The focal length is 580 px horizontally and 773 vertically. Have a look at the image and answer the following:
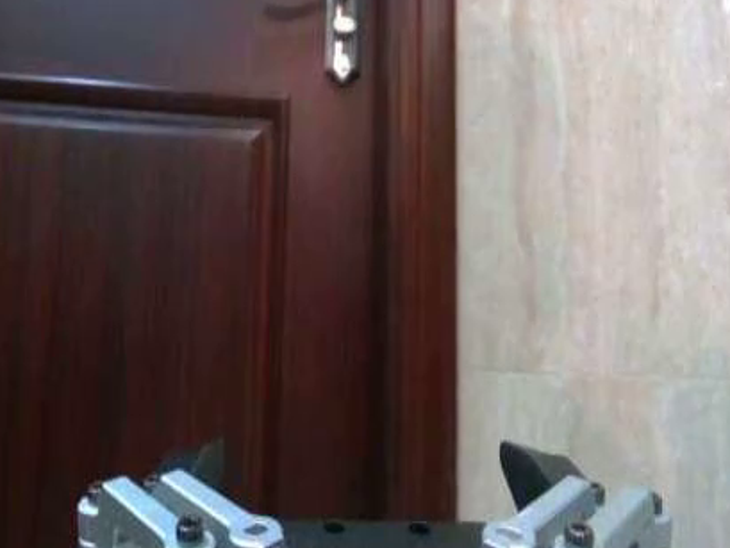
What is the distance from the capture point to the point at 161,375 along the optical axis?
0.684m

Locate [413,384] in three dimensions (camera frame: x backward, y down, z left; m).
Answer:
(-0.614, 0.088, -0.050)

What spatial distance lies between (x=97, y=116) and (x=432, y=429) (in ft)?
1.595

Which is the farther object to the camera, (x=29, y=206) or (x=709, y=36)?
(x=709, y=36)

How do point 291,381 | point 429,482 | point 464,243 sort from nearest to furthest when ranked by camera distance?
point 429,482
point 464,243
point 291,381

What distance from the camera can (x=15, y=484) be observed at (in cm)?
64.7

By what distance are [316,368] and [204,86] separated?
0.299 meters

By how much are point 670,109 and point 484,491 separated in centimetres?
40.9

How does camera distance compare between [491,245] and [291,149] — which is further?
[291,149]

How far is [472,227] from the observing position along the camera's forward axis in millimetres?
655

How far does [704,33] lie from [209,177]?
0.623 m

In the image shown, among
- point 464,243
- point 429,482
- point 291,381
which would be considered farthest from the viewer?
point 291,381

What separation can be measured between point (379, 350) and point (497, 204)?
0.182m

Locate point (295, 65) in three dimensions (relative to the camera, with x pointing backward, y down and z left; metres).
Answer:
(-0.740, -0.200, 0.089)

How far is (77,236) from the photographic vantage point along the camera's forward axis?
68.0cm

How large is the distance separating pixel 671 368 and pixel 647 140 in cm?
20.2

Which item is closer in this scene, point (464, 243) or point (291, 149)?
point (464, 243)

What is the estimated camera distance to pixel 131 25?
71.0cm

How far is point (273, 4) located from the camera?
0.744m

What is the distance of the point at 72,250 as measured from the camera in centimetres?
67.7

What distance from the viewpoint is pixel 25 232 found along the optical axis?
2.197 ft

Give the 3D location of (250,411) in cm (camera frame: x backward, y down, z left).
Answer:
(-69.6, 12.5, 13.8)

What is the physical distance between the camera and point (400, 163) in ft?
2.128
